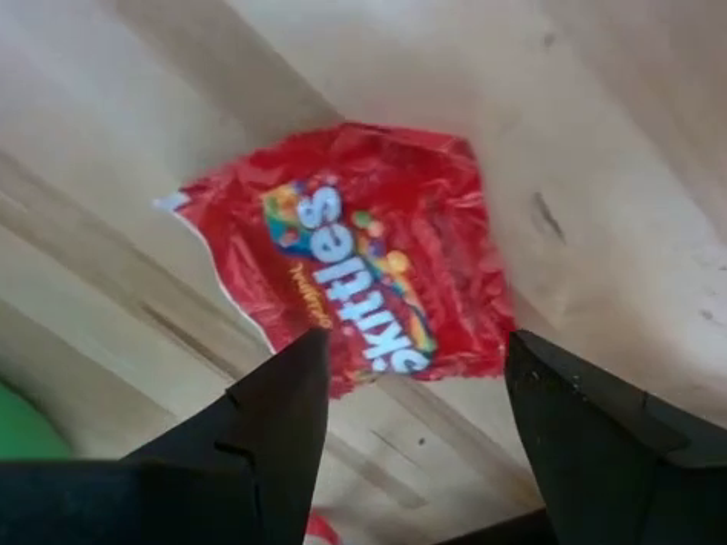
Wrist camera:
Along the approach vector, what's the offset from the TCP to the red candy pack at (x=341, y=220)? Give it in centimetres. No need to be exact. Roughly 2 centimetres ahead of the tips.
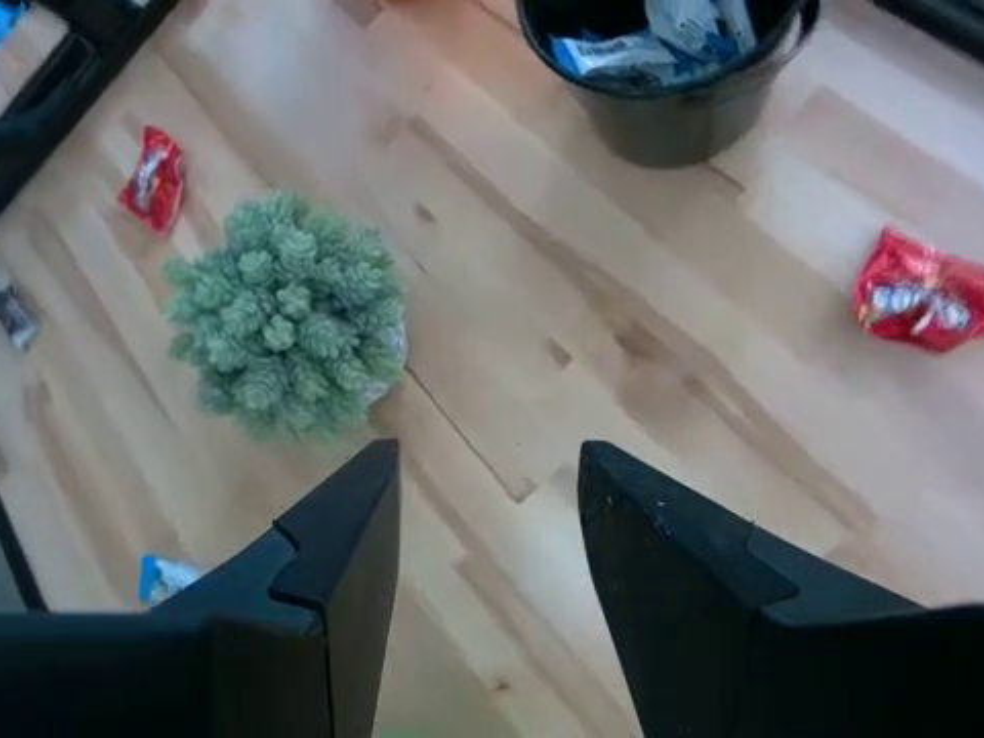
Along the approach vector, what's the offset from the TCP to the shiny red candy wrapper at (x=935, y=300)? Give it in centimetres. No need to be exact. Roughly 23 centimetres ahead of the tips.
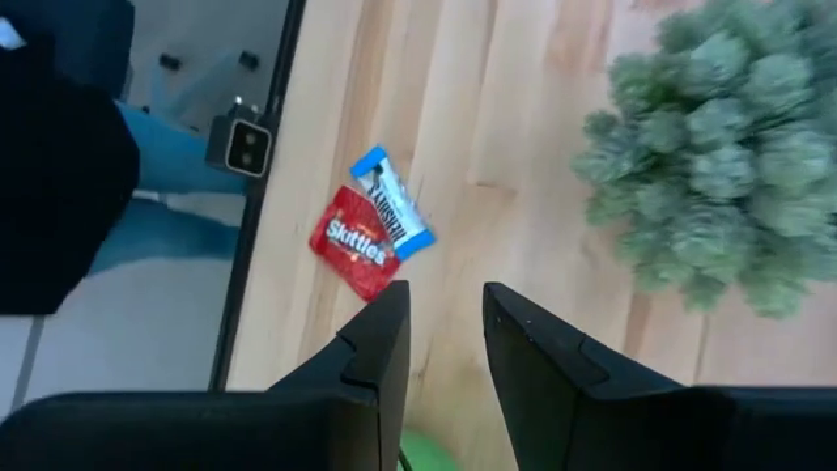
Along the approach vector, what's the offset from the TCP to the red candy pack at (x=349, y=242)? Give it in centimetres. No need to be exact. Roughly 23 centimetres ahead of the tips.
